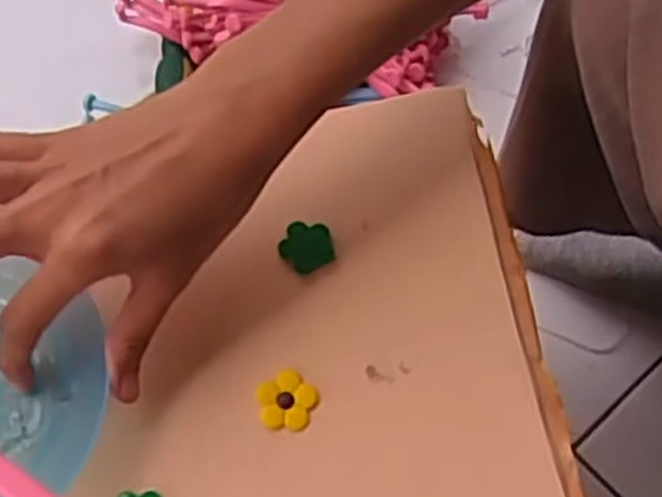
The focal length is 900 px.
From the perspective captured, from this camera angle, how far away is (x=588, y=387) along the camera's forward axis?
2.012 ft

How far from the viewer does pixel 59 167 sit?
1.064 ft

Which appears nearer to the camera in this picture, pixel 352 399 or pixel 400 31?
pixel 400 31

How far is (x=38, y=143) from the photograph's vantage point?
340 millimetres

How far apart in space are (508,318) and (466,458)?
6.0 centimetres

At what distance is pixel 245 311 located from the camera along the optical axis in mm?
374

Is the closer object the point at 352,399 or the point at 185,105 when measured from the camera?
the point at 185,105

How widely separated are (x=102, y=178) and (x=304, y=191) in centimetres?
10.2

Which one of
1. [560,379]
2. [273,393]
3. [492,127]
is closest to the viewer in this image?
[273,393]

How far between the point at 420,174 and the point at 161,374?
5.53 inches

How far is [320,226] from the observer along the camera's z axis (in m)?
0.387

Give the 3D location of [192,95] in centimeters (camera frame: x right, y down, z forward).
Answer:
(-5.1, -5.6, 32.8)

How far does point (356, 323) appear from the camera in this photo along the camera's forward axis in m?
0.374

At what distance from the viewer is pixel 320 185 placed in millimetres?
394

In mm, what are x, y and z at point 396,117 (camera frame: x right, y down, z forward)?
(29, -58, 404)

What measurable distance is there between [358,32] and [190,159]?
7.6 centimetres

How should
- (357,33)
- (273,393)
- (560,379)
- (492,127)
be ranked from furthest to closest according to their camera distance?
(492,127) → (560,379) → (273,393) → (357,33)

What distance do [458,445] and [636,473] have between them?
0.287 m

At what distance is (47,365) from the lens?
36.6 centimetres

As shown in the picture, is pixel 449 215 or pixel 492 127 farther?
pixel 492 127

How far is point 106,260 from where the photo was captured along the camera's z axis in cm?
31.4

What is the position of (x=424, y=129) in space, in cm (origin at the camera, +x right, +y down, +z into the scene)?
(4.2, -5.3, 40.3)

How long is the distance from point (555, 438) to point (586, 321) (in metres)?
0.284
